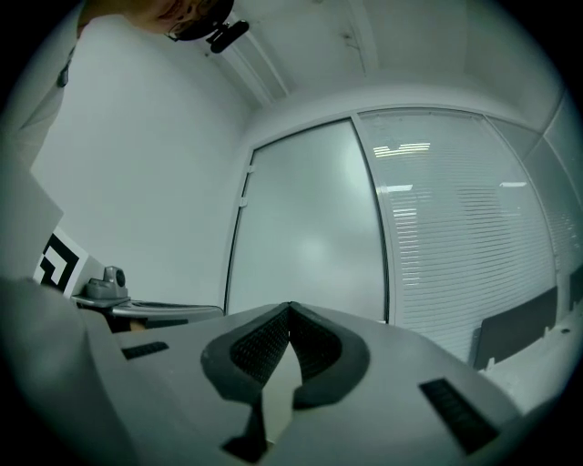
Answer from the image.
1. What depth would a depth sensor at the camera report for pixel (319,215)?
30 inches.
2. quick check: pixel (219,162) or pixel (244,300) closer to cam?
Pixel (244,300).
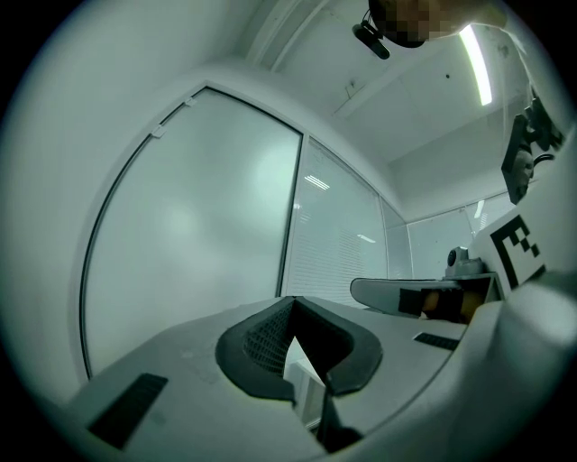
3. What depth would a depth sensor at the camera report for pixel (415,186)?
85 inches.
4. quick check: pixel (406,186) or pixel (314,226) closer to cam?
Pixel (314,226).
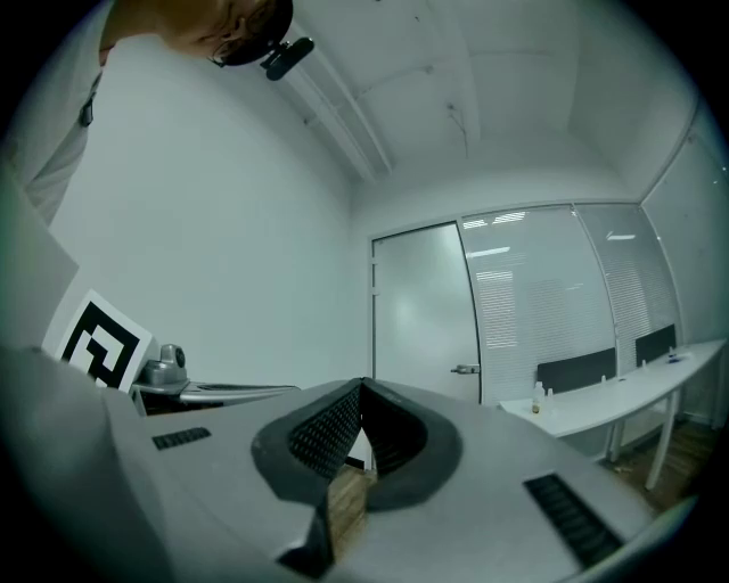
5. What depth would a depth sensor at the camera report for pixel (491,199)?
54 inches.
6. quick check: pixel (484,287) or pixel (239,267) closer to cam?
Pixel (239,267).
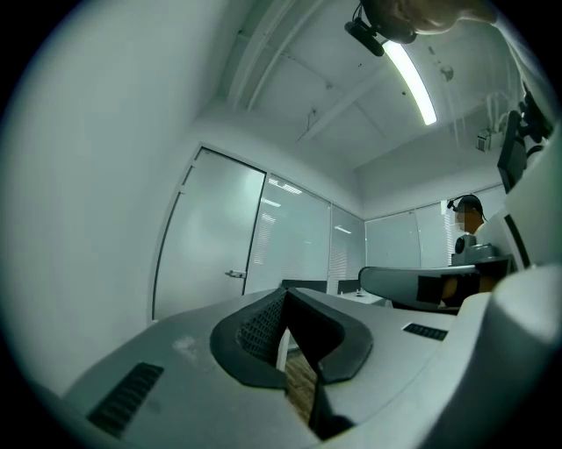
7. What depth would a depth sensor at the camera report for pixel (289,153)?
81 inches.
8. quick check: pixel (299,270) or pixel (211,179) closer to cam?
Pixel (211,179).
